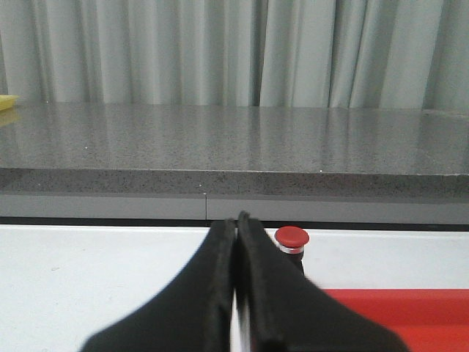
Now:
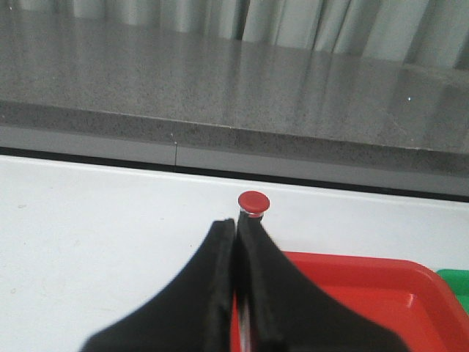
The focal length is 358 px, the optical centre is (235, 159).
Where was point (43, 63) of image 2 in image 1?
[76, 138]
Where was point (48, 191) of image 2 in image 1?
[81, 252]
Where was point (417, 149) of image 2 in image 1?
[456, 175]
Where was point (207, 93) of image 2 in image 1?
[232, 147]
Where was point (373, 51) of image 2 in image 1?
[389, 101]
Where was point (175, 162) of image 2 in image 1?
[206, 216]
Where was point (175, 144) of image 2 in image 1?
[204, 195]
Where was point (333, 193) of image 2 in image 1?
[375, 233]
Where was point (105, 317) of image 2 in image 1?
out of view
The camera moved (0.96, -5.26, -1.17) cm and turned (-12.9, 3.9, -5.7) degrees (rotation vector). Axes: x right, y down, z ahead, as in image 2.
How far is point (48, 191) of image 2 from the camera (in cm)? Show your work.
Match in image 1: (81, 252)
Lens distortion: small
With the camera's turn undone = (81, 252) rotated by (12.9, -3.9, 5.7) degrees = (51, 154)
Disparity in y = 154 - 191 = -37 px
Pixels from centre = 154 - 159 = -5 px
Depth = (focal length * move down - pixels from centre * move ahead) / disparity = (358 * (-5.26) - (-5) * (-1.17)) / (-37) = (-1883.08 - 5.85) / (-37) = -1888.93 / (-37) = 51.1 cm
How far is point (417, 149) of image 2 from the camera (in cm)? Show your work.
Match in image 1: (456, 175)
Lens distortion: small
With the camera's turn undone = (456, 175) rotated by (12.9, -3.9, 5.7) degrees = (427, 115)
Disparity in y = 115 - 149 = -34 px
Pixels from centre = 115 - 159 = -44 px
Depth = (focal length * move down - pixels from centre * move ahead) / disparity = (358 * (-5.26) - (-44) * (-1.17)) / (-34) = (-1883.08 - 51.48) / (-34) = -1934.56 / (-34) = 56.9 cm
